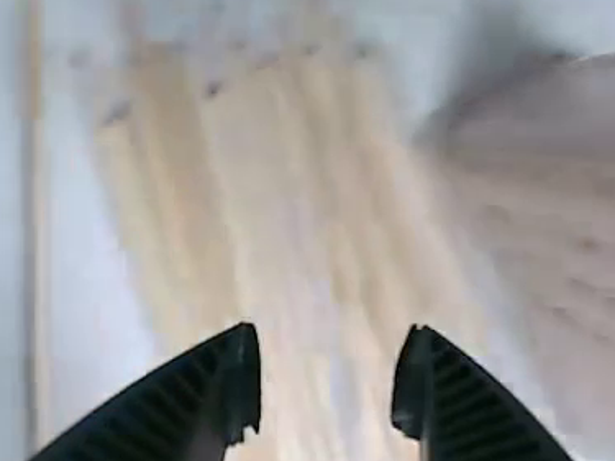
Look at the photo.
The picture puts the surface at <425, 209> at a depth of 250 mm.
The surface at <366, 274> appears at a camera distance of 251 mm.
The camera sees the surface at <217, 284> at a depth of 241 mm.
Of the surface at <38, 15> and the surface at <441, 391>, the more distant from the viewpoint is the surface at <38, 15>.
